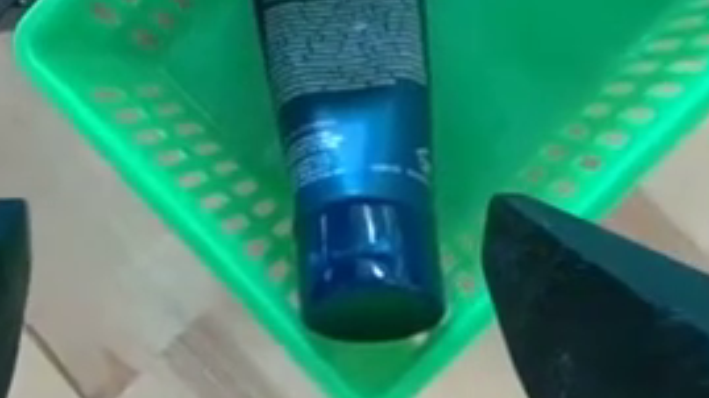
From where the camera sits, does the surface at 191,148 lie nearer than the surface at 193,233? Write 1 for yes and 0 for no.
0
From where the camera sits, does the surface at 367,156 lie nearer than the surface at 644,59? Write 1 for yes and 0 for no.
1
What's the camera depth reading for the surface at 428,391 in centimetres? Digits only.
22.9
